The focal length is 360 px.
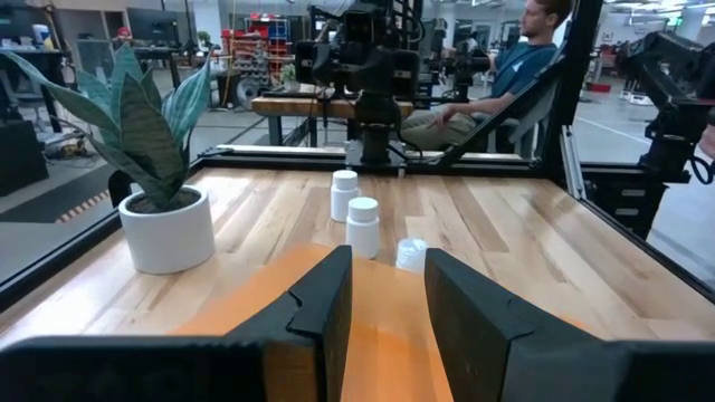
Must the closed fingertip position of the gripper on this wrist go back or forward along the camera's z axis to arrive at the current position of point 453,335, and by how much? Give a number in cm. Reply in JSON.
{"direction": "back", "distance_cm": 2.4}

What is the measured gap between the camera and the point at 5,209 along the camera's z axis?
2437 mm

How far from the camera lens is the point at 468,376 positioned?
0.08 m

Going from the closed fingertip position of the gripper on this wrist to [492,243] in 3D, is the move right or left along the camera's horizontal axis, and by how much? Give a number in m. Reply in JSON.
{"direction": "right", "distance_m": 0.173}

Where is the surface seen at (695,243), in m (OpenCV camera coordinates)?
(2.159, 0.260, 2.304)

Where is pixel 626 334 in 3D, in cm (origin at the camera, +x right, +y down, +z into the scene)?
(25.7, 12.6, 34.5)

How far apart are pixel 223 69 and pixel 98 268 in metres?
4.46

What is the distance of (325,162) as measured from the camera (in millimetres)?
775

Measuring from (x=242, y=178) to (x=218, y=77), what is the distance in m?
4.27

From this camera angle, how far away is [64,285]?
389mm

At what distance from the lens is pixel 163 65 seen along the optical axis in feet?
13.63

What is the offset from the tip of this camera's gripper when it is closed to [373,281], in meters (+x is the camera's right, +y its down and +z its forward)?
(0.003, 0.058, 0.247)

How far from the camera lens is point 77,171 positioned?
316.7 cm

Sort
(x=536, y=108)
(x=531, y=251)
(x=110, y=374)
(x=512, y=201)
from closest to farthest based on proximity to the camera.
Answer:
(x=110, y=374) → (x=531, y=251) → (x=512, y=201) → (x=536, y=108)

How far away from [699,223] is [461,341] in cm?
347.6

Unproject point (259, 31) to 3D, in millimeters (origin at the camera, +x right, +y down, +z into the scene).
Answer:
(-1161, -1988, 4158)

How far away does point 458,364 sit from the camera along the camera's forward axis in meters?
0.08

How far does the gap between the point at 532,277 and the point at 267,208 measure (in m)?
0.40

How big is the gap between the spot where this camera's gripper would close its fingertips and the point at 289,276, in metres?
0.25

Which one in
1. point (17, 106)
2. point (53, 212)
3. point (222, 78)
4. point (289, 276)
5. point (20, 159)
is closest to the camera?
point (289, 276)

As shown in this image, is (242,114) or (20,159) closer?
(20,159)

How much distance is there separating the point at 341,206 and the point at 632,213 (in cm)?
65.2

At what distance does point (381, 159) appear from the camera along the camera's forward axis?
761 mm

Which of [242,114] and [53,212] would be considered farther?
[242,114]

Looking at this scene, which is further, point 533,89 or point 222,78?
point 222,78

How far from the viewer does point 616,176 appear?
745mm

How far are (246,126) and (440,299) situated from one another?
4.17m
